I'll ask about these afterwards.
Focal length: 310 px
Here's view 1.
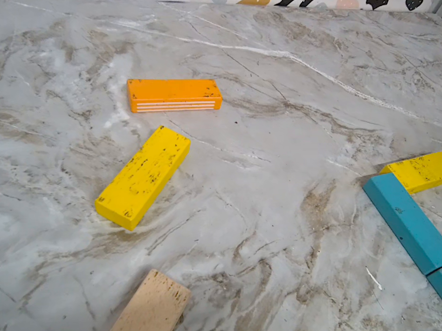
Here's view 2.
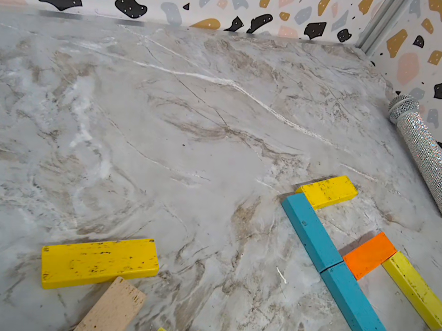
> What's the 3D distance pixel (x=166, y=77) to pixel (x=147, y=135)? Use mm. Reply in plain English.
106 millimeters or so.
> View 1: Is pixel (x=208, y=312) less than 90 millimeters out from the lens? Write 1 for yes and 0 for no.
0
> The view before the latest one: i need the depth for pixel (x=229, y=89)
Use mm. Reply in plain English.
Close to 348 millimeters.
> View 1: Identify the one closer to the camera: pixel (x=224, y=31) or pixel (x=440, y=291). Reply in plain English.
Pixel (x=440, y=291) is in front.
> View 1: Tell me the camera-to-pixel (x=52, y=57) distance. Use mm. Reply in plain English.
I'd say 318 millimeters.
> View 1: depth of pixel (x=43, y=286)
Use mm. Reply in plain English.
About 184 millimeters.
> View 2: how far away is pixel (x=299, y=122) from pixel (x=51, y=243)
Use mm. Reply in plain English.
Straight line: 373 millimeters.
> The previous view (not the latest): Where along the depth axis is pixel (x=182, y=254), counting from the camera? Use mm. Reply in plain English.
I'd estimate 216 millimeters.
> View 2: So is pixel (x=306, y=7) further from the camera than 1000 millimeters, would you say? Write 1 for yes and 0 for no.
0
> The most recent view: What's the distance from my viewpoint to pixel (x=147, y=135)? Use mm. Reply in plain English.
The camera is 369 millimeters from pixel (x=147, y=135).
